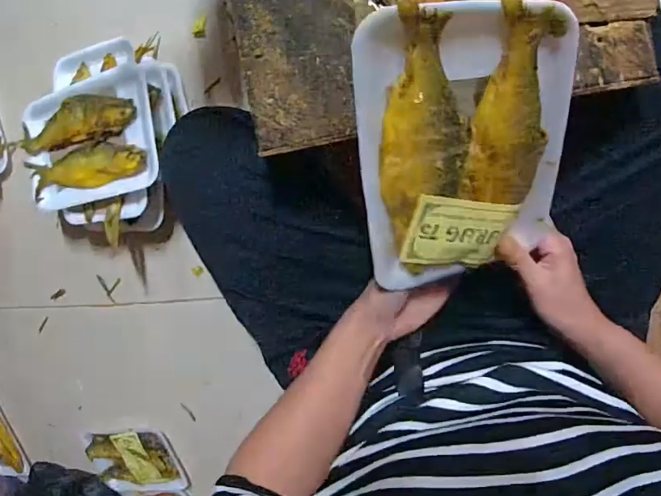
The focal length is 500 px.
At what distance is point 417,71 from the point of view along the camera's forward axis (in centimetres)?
28.7

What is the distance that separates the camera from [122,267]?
0.68 m

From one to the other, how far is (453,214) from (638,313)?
295mm

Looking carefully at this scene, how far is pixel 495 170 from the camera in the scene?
0.34 meters

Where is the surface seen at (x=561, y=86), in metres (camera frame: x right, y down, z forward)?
(0.155, -0.107, 0.297)

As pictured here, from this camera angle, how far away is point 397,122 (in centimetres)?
30.7

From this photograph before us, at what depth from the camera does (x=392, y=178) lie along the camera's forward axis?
0.34 m

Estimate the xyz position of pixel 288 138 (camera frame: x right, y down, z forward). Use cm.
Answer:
(-3.4, -8.7, 39.5)

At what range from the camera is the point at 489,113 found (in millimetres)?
307

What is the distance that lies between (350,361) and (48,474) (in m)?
0.80

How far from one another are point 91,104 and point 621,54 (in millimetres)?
571

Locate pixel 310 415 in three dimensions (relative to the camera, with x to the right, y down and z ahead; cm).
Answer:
(-1.9, 13.8, 39.6)

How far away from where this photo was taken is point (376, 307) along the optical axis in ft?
1.35

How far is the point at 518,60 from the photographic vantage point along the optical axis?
0.932 feet

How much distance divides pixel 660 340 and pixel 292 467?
0.54 metres

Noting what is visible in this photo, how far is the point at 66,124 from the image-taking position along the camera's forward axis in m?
0.55
